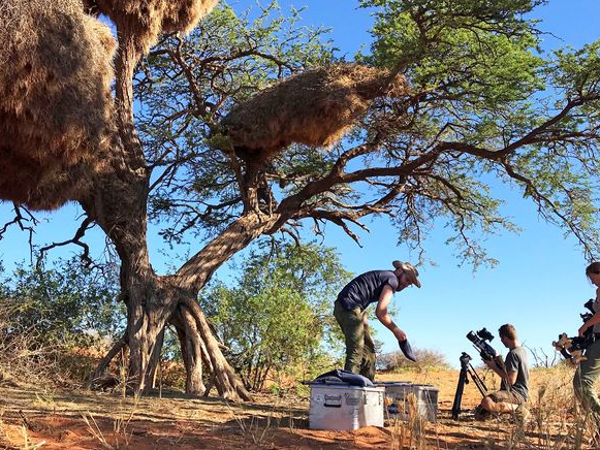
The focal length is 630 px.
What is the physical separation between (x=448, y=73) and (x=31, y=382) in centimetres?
833

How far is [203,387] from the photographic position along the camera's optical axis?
421 inches

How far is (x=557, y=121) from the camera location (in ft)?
34.0

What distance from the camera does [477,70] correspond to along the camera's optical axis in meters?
10.7

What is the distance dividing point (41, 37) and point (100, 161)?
2.95m

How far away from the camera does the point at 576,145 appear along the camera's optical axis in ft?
36.5

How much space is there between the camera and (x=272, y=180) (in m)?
13.6

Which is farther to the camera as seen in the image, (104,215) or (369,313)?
(369,313)

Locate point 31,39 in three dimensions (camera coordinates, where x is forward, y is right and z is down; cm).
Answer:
(776, -328, -227)

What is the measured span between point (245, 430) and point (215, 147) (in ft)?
21.6

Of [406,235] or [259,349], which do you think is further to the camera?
[406,235]

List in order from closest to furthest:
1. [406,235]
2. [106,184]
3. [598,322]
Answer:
[598,322] < [106,184] < [406,235]

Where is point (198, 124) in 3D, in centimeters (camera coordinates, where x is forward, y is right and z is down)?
(1329, -213, -212)

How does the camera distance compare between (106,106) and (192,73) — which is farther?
(192,73)

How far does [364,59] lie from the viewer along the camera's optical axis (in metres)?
11.5

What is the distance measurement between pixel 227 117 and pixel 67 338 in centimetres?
526

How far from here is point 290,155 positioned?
14.1 m

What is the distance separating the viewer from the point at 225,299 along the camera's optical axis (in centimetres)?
1284

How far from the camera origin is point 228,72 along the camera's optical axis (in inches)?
548

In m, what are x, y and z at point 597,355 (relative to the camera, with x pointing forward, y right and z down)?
(6.12, 2.93, 1.29)

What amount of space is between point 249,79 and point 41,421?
1008 centimetres

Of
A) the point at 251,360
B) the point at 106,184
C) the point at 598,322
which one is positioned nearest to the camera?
the point at 598,322

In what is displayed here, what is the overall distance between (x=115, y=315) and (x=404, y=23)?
8.26 m
